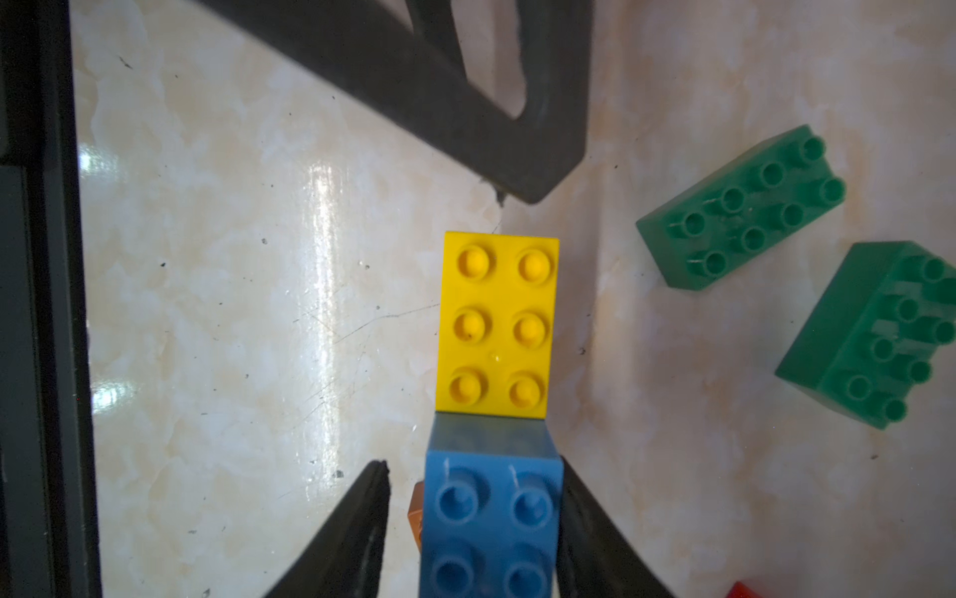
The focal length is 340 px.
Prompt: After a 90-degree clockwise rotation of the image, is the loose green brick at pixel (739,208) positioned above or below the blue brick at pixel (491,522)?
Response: below

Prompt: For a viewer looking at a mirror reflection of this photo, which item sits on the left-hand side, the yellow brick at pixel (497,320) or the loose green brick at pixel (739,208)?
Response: the loose green brick

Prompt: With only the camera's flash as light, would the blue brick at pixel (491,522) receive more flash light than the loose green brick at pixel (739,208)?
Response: yes

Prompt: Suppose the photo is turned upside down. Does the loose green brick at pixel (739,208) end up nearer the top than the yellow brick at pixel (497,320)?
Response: no

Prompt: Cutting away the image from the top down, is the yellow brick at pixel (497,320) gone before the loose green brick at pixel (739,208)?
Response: no

